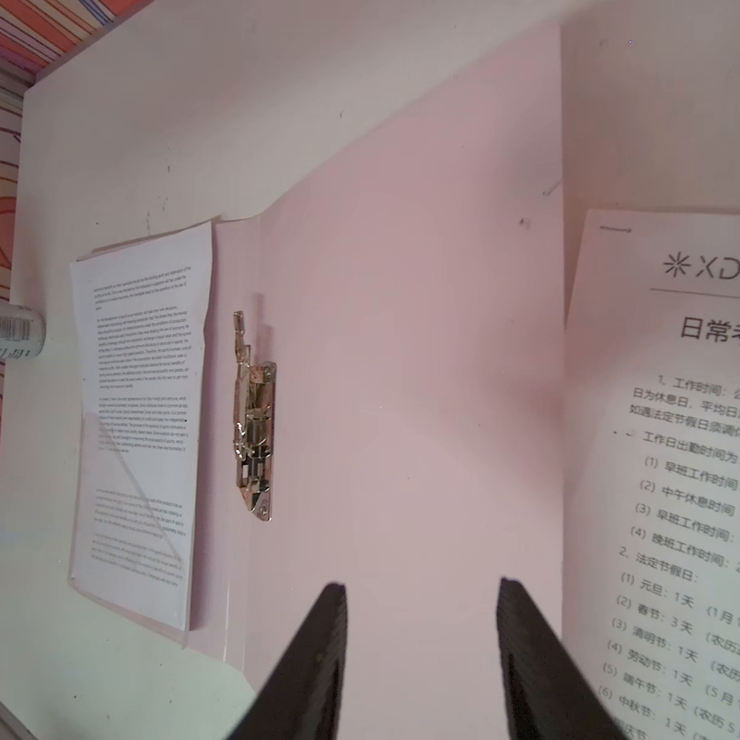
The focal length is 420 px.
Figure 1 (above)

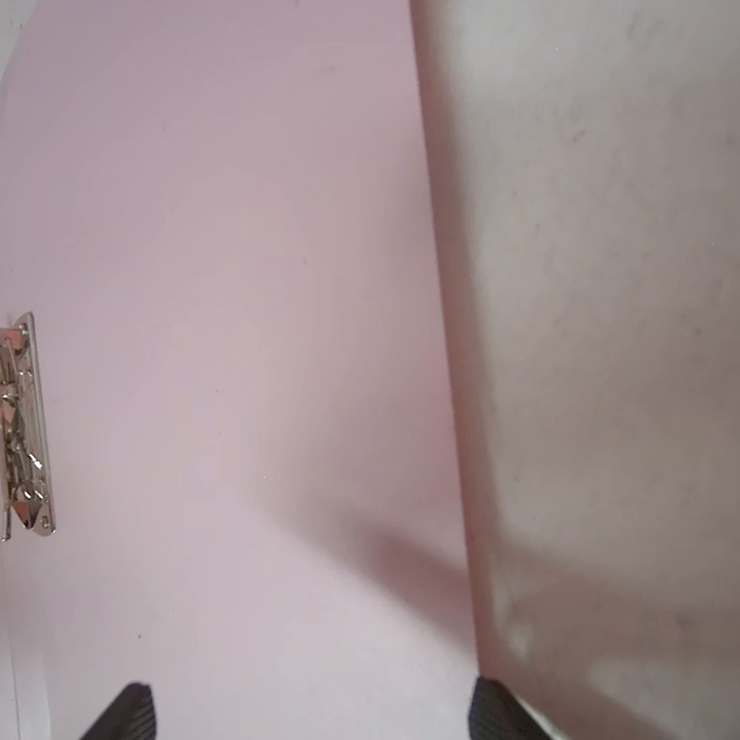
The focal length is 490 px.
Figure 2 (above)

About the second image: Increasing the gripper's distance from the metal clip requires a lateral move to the right.
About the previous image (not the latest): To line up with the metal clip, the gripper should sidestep left.
